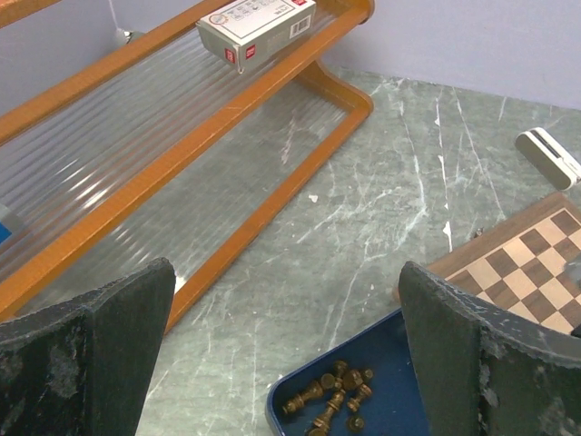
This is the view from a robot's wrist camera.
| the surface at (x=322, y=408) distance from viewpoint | 0.376 m. |
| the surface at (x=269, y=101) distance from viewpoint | 0.585 m. |
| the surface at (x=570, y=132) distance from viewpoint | 0.622 m. |
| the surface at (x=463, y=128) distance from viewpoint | 0.600 m. |
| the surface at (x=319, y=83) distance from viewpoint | 0.587 m. |
